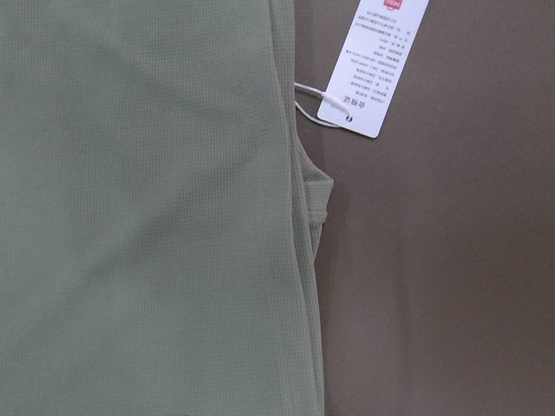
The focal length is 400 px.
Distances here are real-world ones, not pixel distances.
The vector from pixel (238, 141) to pixel (476, 90) has a length of 15.2 cm.
The segment joining pixel (324, 199) and pixel (183, 347) has a length of 12.6 cm.
The estimated depth of pixel (61, 302) from the camera is 25.5 cm.
The image puts pixel (324, 199) at a depth of 24.5 cm.
Measured from the camera, pixel (238, 141) is 25.3 cm away.
By my estimate, pixel (183, 347) is 24.8 cm from the camera.
The z-distance from the camera to pixel (476, 90) is 24.9 cm.
The image puts pixel (237, 154) at a depth of 25.3 cm.
